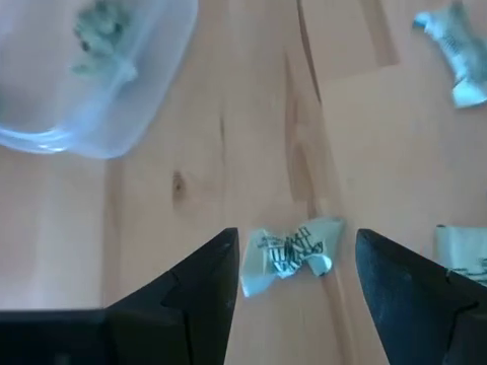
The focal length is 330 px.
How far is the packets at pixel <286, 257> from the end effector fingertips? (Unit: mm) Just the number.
35
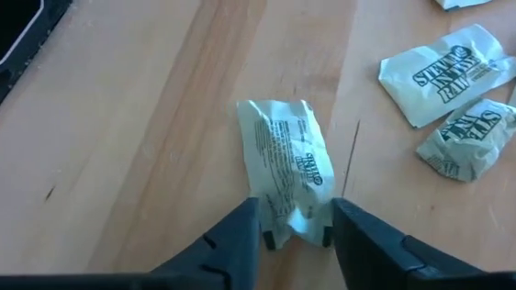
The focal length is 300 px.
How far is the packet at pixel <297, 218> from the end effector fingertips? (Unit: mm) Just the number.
8
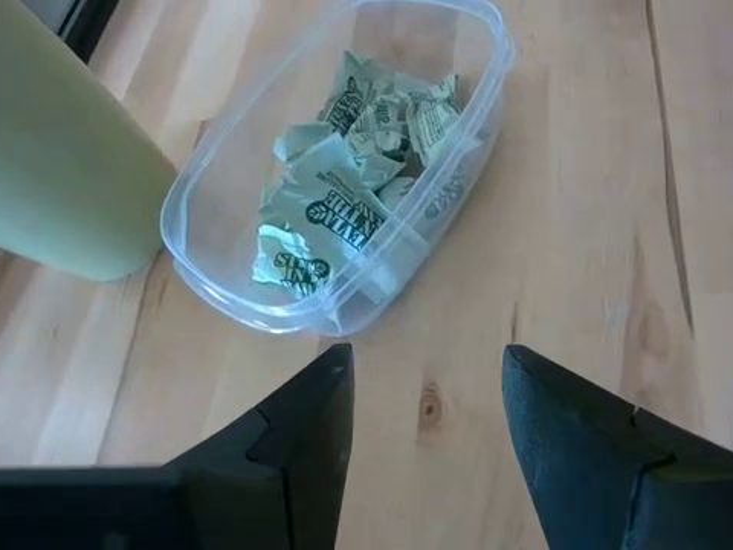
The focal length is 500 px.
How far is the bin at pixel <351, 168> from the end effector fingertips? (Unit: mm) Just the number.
90
